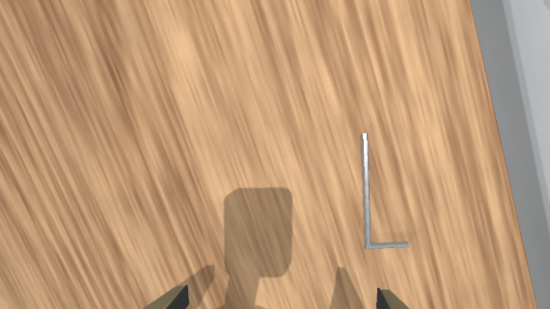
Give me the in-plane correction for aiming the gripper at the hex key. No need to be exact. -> About 5 centimetres right and 2 centimetres up.
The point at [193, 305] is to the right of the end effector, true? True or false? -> False
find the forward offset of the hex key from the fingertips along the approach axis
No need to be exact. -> That'd be 8 centimetres.
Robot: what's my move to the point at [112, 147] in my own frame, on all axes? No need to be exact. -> 14 centimetres left, 6 centimetres up and 9 centimetres forward to get there.
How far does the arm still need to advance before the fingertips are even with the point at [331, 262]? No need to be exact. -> 8 centimetres from the fingertips.
